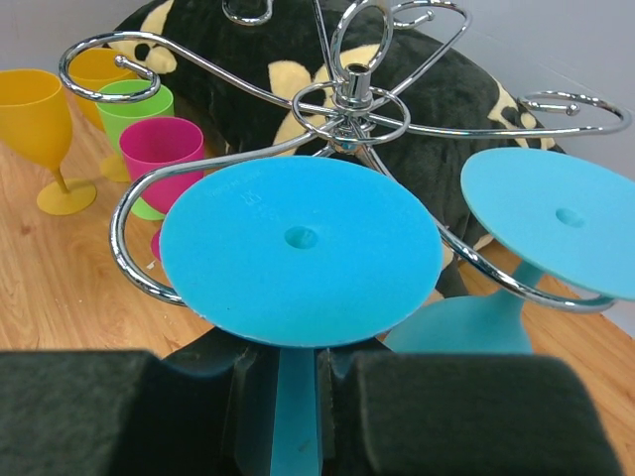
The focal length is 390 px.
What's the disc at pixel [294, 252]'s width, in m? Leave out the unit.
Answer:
0.072
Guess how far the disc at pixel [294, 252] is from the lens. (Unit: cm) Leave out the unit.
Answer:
10.1
